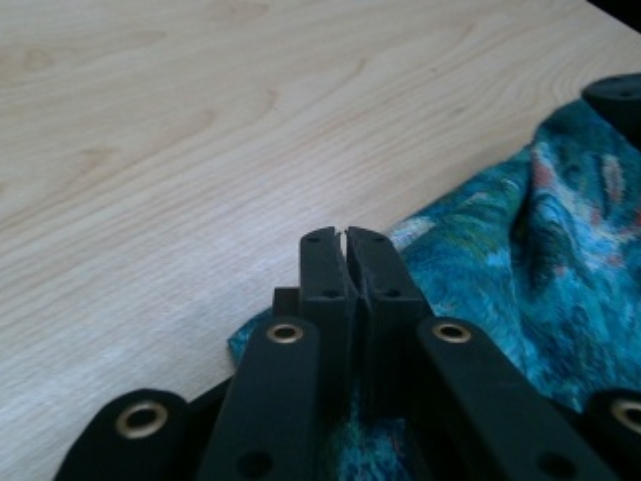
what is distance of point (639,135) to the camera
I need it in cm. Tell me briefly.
15.0 cm.
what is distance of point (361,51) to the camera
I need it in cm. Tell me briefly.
24.4 cm.
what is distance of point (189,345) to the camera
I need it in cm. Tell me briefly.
12.4 cm.
